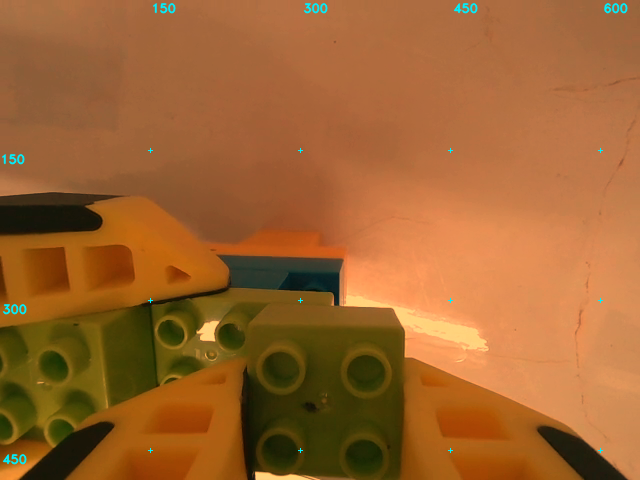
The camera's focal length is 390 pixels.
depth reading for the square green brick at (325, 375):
7.9 centimeters
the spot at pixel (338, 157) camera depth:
19.1 centimeters
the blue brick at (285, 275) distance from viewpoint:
12.3 centimeters
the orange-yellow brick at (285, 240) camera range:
19.0 centimeters
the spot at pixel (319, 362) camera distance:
7.9 centimeters
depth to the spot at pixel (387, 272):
20.1 centimeters
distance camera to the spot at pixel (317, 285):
12.5 centimeters
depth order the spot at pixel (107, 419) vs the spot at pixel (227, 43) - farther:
the spot at pixel (227, 43)
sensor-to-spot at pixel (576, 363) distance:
19.7 centimeters
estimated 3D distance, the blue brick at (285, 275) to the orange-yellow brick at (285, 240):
6.8 centimeters
